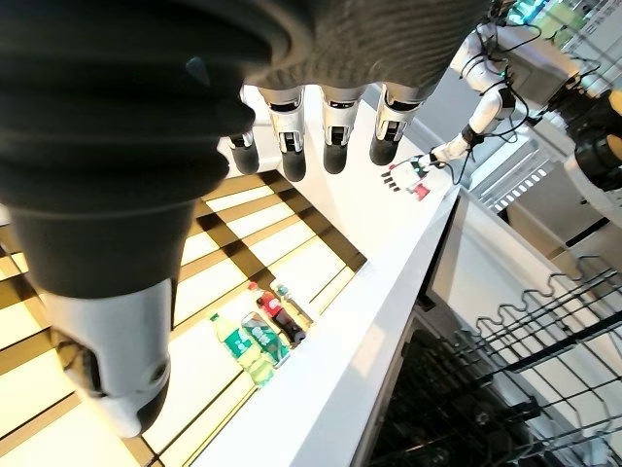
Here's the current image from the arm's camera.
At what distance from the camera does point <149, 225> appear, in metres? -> 0.058m
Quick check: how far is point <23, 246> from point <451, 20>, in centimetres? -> 9.5cm
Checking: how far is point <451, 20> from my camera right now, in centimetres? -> 6.6cm
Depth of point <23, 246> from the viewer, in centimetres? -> 5.6cm
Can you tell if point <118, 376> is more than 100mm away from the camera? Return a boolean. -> false
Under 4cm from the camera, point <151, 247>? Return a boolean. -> false
